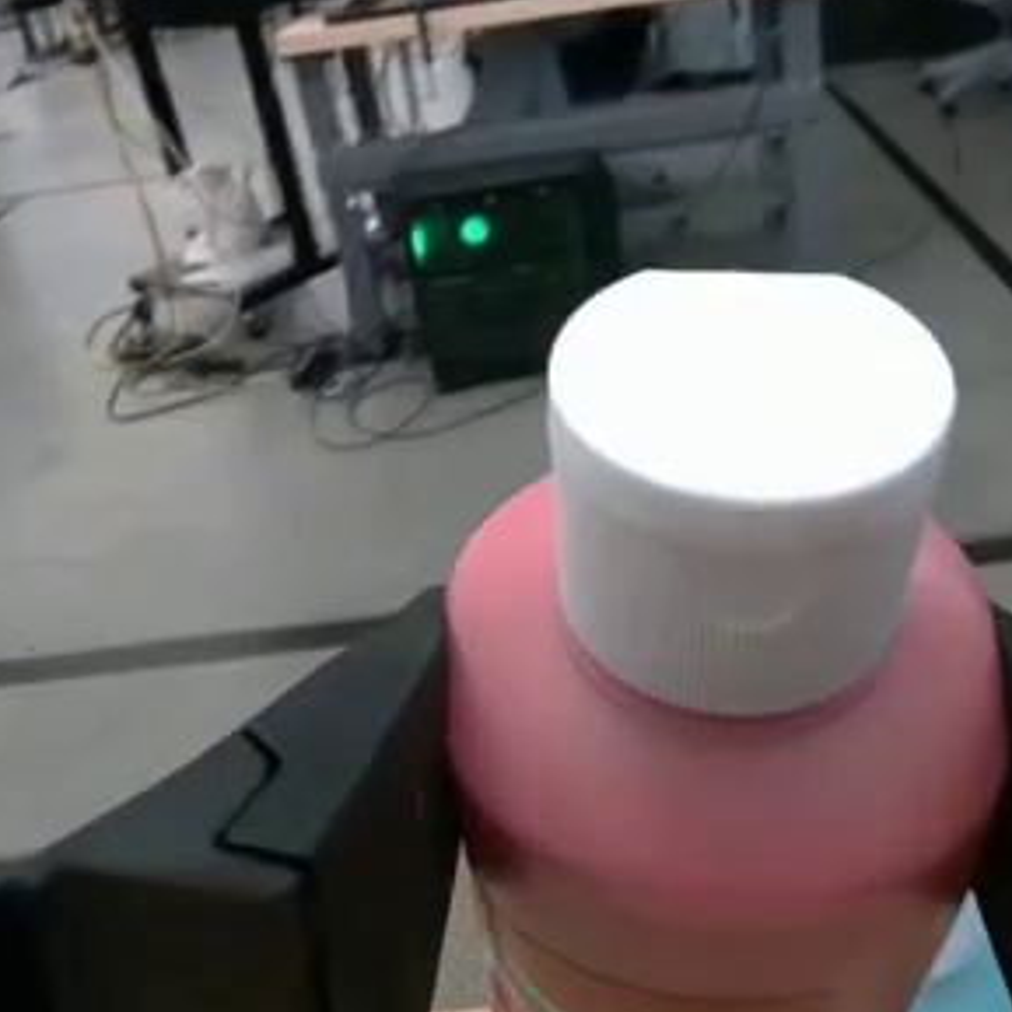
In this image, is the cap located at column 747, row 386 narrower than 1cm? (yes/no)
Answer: no
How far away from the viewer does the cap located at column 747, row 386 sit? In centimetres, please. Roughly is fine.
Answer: 8cm
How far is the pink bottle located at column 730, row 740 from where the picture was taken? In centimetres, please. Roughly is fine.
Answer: 8cm
